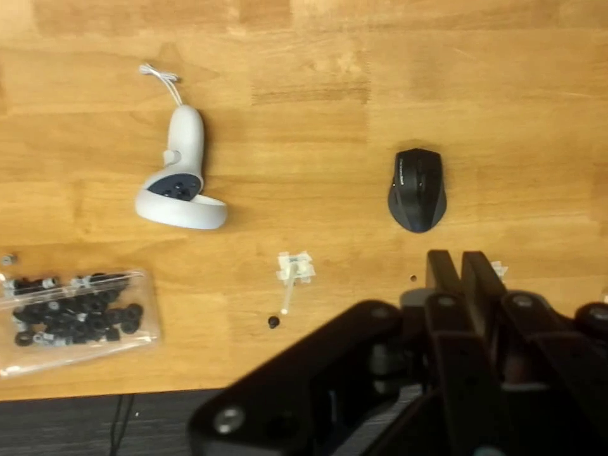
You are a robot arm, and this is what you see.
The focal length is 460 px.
Operator: Could you tell me whether the mouse would fit into a gap 30mm wide? Reply YES or NO.
Robot: NO
Operator: longest dimension the mouse
(in millimetres)
Robot: 102mm
Operator: how far away is the mouse from the camera in this shot
(in millimetres)
Robot: 550mm
Operator: Need depth of the white-and-grey handheld controller from the camera. (in millimetres)
Robot: 517mm
